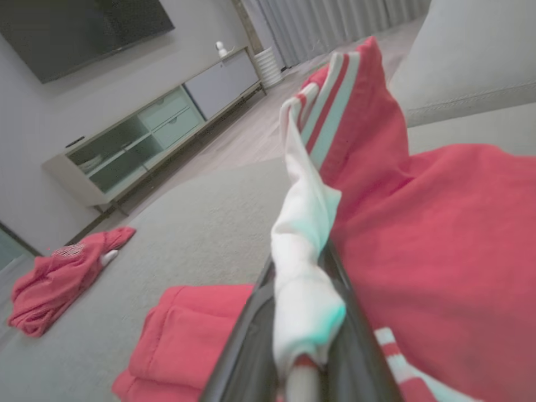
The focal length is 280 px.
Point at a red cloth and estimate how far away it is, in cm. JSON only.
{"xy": [47, 289], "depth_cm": 32.3}
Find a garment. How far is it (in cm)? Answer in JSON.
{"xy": [492, 240], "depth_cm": 13.1}
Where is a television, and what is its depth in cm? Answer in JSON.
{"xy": [62, 34], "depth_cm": 167.3}
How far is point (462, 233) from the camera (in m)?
0.140
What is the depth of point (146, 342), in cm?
18.0
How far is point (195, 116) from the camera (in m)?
2.181
